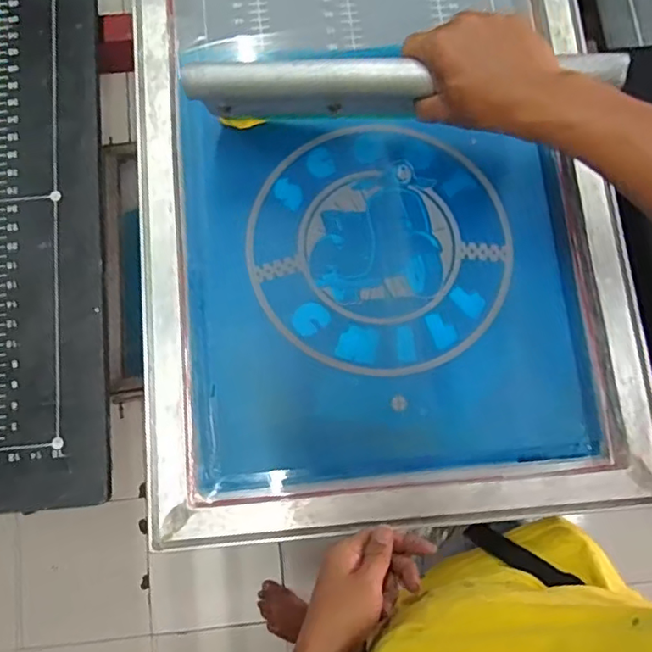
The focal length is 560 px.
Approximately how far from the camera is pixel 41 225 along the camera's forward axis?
561mm

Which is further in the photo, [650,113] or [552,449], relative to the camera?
[552,449]

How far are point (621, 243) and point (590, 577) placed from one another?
31.3 centimetres

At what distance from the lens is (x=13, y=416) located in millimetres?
518

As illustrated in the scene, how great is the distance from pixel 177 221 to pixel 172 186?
1.33 inches

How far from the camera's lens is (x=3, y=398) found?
519 mm

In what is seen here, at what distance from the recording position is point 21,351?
530mm

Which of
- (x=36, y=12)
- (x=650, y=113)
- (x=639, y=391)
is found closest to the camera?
(x=650, y=113)

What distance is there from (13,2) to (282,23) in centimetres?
29.7

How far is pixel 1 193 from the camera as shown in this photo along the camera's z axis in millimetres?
561

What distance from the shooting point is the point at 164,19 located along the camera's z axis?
592 millimetres

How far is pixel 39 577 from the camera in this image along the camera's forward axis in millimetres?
1288

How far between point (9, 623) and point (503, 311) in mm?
1374

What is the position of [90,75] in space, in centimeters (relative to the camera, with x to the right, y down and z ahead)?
(-25.8, -27.0, 60.4)

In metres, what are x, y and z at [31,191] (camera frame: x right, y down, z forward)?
(-0.305, -0.138, 0.566)

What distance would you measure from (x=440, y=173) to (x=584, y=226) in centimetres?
15.3

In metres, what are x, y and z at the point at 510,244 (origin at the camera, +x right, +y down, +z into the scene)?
(0.186, -0.082, 0.590)

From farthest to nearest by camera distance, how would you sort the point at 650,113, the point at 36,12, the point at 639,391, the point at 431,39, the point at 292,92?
1. the point at 36,12
2. the point at 639,391
3. the point at 292,92
4. the point at 431,39
5. the point at 650,113

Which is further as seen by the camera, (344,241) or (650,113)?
(344,241)

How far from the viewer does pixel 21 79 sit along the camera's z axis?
0.592 meters

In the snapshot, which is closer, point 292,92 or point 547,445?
point 292,92

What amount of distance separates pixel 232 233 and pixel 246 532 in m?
0.289

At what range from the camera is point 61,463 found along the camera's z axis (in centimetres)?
51.2
